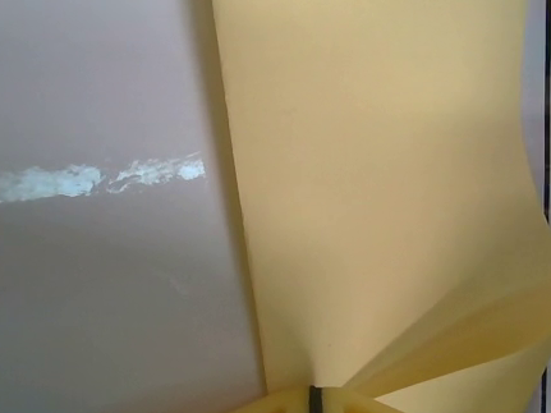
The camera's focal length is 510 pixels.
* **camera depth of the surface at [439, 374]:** 11.6 cm
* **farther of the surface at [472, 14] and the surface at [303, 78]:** the surface at [472, 14]
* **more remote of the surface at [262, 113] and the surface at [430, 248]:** the surface at [430, 248]
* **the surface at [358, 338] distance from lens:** 10.0 cm
